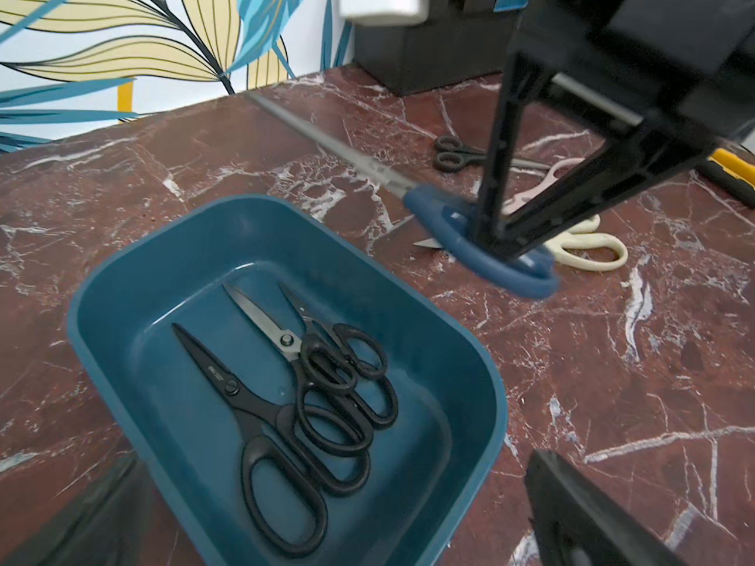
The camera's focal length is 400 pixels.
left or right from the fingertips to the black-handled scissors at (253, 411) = left
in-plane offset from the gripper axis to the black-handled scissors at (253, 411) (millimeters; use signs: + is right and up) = (-54, -117)
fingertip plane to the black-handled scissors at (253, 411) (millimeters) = 119
